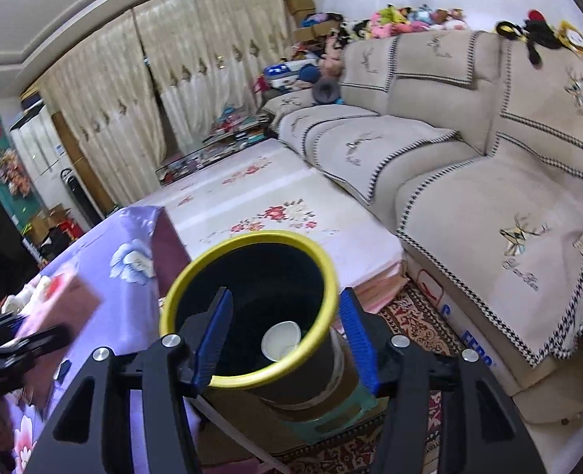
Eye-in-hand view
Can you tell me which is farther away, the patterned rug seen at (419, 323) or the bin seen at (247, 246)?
patterned rug
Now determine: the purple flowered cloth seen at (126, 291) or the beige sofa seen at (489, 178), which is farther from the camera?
beige sofa
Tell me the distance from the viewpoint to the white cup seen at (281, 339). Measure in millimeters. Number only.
398
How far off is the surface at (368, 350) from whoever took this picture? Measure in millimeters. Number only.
75
